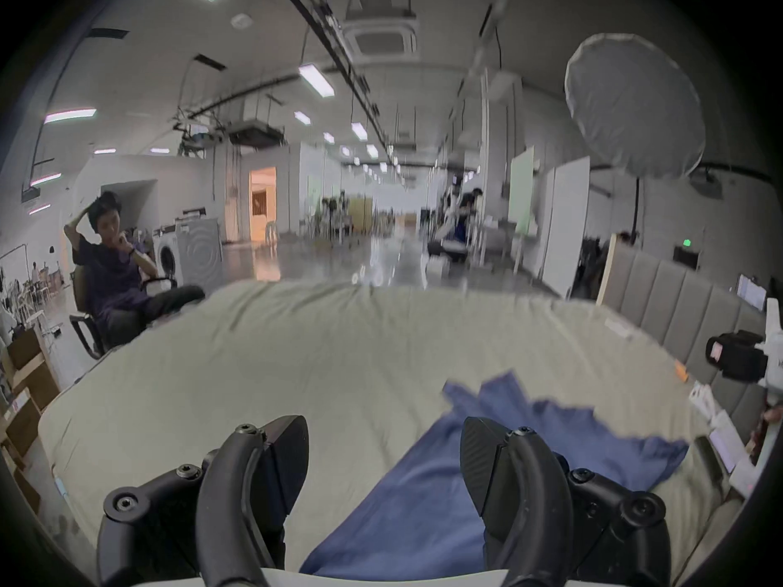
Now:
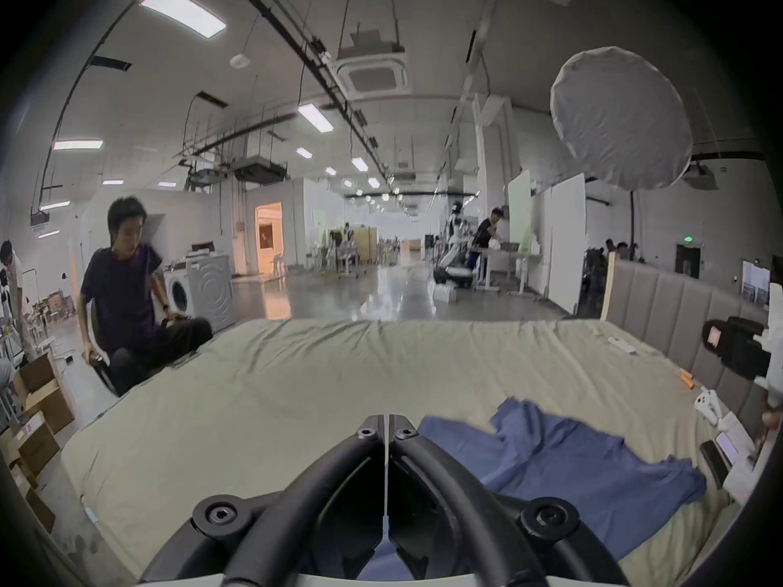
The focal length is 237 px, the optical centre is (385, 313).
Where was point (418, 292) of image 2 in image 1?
[411, 264]
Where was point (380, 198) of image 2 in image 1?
[378, 168]
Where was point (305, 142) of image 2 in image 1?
[304, 106]
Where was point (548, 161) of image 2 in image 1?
[553, 145]
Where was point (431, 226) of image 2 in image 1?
[429, 200]
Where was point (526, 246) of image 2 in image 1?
[524, 226]
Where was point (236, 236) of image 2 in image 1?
[228, 202]
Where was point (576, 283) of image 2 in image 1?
[571, 269]
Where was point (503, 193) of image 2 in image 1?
[505, 171]
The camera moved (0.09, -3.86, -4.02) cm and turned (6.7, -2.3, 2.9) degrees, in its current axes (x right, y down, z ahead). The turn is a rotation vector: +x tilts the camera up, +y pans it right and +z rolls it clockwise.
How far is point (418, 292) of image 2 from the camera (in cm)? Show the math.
Same point in image 1: (411, 264)
Lens distortion: small
With the camera's turn undone = (411, 264) rotated by (-6.7, 2.3, -2.9) degrees = (418, 291)
Disparity in y = 291 − 292 = -1 px, too small to triangulate
Estimated depth ≈ 396.7 cm
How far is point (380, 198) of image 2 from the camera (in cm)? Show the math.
Same point in image 1: (378, 168)
Lens distortion: too large to triangulate
Estimated depth ≈ 705.0 cm
